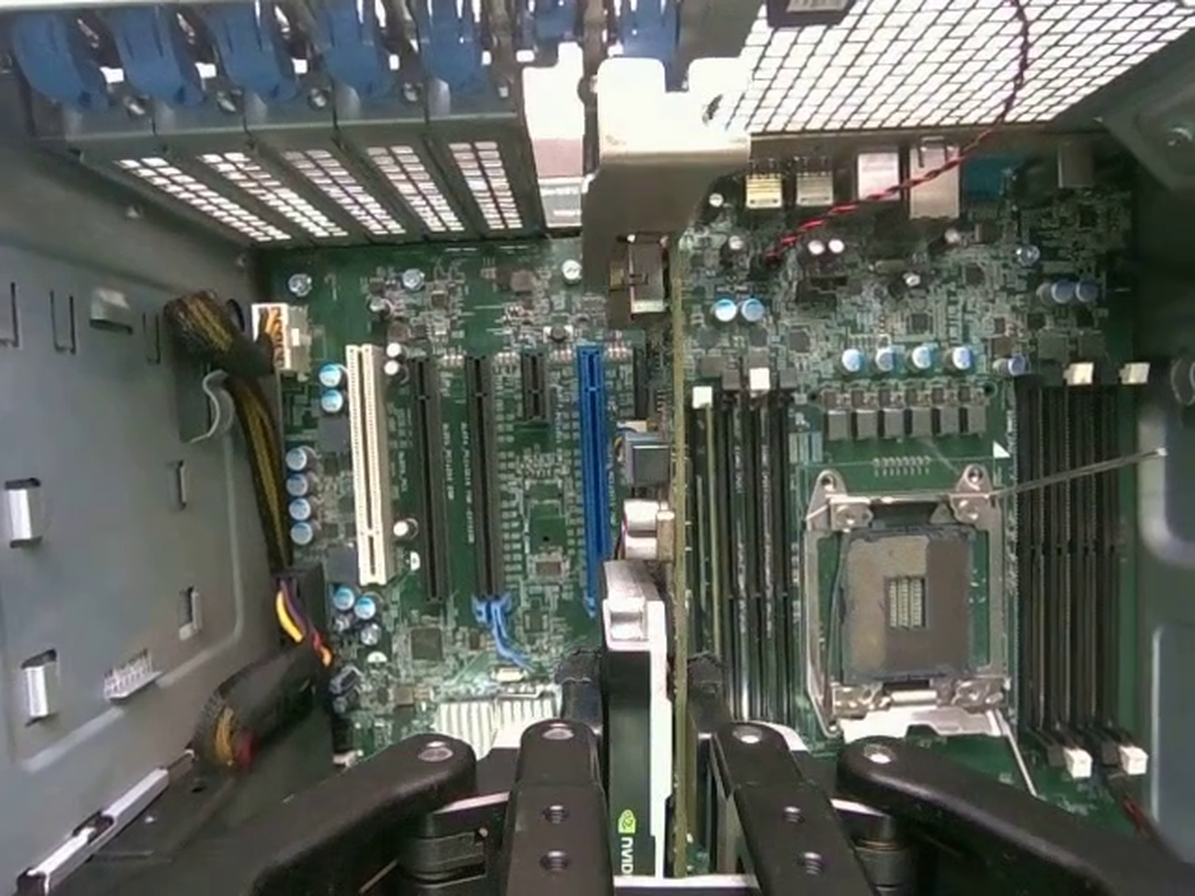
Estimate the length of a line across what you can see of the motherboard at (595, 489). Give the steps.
True size ≈ 31.5 cm
Edge pixels: (289, 488), (1131, 492)
Size in the image = √((1131 − 289)² + (492 − 488)²) = 842 px
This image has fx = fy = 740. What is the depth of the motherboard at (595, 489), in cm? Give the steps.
Depth = focal length × true size ÷ size in the image = 740 × 31.5 ÷ 842 = 27.7 cm
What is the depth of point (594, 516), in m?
0.268
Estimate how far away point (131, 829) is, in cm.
17.5
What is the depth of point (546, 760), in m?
0.100
